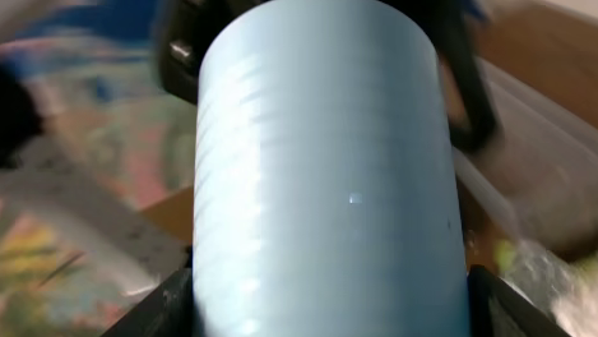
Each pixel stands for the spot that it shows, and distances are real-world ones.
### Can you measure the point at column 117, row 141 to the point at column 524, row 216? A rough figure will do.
926 mm

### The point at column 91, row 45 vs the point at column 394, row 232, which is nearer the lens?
the point at column 394, row 232

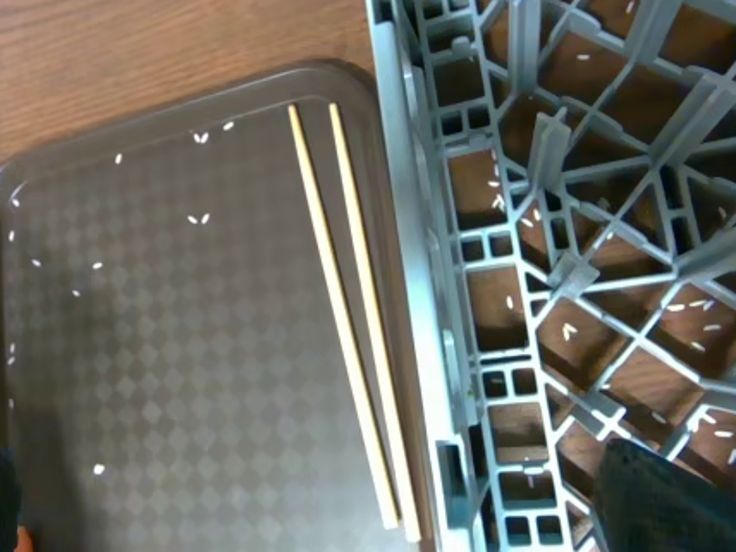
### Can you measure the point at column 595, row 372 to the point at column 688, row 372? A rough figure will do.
38 mm

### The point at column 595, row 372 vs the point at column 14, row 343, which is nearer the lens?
the point at column 595, row 372

